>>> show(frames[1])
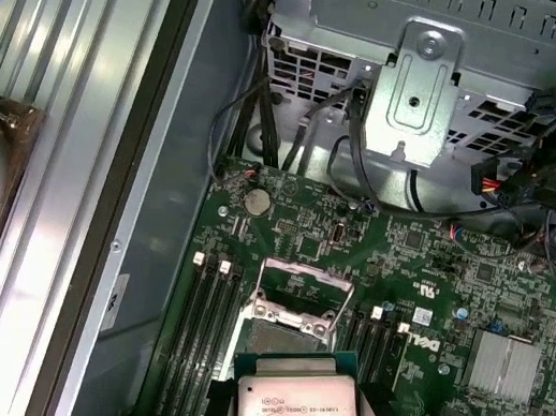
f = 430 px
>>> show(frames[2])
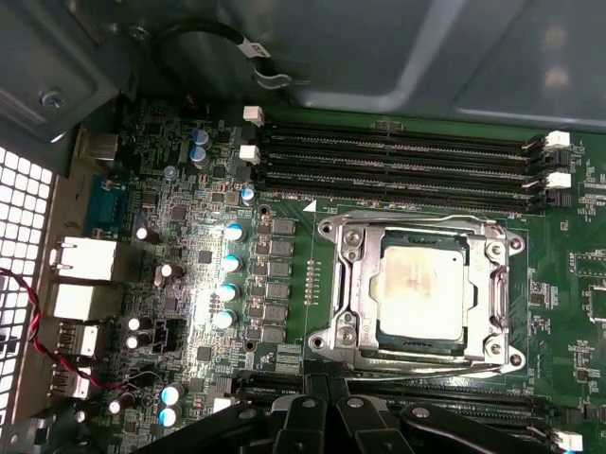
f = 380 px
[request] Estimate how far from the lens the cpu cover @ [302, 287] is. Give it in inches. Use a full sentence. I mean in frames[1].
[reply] The z-distance from the camera to the cpu cover @ [302, 287] is 12.7 inches.
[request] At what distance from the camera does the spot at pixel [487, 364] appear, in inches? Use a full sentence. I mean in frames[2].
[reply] From where the picture was taken, the spot at pixel [487, 364] is about 6.9 inches away.
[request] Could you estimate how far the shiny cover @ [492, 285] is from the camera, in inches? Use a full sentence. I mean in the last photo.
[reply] The shiny cover @ [492, 285] lies at roughly 6.9 inches from the camera.
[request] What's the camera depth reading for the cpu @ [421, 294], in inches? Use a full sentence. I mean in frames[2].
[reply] In camera coordinates, the cpu @ [421, 294] has a depth of 6.9 inches.
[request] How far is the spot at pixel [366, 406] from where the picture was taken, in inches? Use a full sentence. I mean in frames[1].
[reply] Measured from the camera, the spot at pixel [366, 406] is 5.1 inches away.
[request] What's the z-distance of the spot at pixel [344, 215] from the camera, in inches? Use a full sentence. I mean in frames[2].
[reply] The distance between the lens and the spot at pixel [344, 215] is 7.4 inches.
